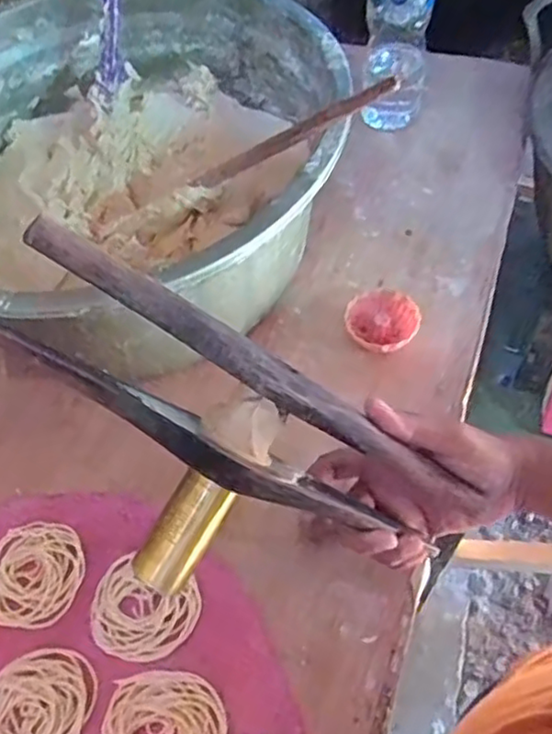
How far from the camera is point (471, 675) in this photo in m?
1.31

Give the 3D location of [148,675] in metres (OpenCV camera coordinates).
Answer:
(-0.087, 0.210, 0.450)

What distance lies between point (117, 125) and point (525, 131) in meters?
0.42

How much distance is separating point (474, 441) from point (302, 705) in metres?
0.20

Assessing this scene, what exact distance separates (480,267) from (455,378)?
12.1 cm

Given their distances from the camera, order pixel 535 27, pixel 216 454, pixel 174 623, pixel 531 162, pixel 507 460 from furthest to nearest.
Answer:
1. pixel 535 27
2. pixel 531 162
3. pixel 174 623
4. pixel 507 460
5. pixel 216 454

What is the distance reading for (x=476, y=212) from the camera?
2.206ft

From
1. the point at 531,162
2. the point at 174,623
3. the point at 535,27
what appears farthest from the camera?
the point at 535,27

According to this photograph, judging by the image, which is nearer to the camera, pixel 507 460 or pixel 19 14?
pixel 507 460

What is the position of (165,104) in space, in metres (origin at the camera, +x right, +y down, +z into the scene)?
(-0.116, -0.275, 0.681)

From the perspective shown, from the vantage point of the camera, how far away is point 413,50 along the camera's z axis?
28.01 inches

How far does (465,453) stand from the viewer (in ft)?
1.34

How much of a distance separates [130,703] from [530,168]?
58.6 cm

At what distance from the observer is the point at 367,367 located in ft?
1.92

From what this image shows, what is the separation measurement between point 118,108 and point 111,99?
0.034ft

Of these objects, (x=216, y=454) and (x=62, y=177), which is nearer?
(x=216, y=454)

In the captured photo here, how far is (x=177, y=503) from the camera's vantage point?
38.0 cm

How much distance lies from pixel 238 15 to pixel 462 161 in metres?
0.27

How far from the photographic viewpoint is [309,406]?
14.10 inches

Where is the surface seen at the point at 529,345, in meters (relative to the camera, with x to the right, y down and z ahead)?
(0.306, -0.027, 0.831)

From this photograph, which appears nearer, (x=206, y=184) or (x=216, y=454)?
(x=216, y=454)

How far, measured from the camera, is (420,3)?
0.64 meters

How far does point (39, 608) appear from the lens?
481 mm
